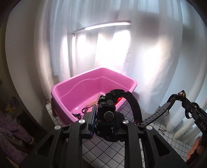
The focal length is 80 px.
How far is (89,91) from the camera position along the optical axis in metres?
0.494

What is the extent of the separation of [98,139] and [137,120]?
0.965 feet

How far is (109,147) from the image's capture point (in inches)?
11.11

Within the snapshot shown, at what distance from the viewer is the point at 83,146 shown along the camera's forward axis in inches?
10.68

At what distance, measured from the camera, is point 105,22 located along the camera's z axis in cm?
35.6

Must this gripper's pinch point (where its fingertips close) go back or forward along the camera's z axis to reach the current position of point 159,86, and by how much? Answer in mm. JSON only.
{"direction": "forward", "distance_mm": 159}

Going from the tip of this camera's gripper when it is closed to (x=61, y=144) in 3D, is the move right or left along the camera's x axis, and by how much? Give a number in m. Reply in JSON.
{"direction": "left", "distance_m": 0.039}

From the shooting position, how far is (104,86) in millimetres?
550

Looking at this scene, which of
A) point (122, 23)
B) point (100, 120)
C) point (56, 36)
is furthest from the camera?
point (56, 36)

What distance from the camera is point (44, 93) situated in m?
0.420

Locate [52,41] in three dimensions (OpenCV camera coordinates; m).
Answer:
(-0.308, -0.274, 0.354)

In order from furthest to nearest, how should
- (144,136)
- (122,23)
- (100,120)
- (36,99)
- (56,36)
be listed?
(36,99) > (56,36) > (122,23) > (100,120) > (144,136)

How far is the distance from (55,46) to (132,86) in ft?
1.604

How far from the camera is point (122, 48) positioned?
1.217 ft

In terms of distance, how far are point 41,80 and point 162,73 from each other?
622mm

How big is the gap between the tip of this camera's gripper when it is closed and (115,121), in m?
0.053

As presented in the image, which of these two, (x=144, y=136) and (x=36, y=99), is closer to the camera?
(x=144, y=136)

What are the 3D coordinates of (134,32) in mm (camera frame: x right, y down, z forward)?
(150, -266, 306)

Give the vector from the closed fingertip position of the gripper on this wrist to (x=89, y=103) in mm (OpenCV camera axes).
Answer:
(-81, 69, 337)

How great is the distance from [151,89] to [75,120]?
34.0 centimetres

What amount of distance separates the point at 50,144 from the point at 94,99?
18.72 inches

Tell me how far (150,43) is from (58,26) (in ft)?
1.698

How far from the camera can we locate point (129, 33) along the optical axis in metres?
0.309

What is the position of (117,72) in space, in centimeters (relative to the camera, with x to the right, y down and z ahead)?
(8.1, -8.1, 45.7)

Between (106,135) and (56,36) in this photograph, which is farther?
(56,36)

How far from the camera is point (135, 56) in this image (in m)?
0.385

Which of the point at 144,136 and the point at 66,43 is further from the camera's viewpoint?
the point at 66,43
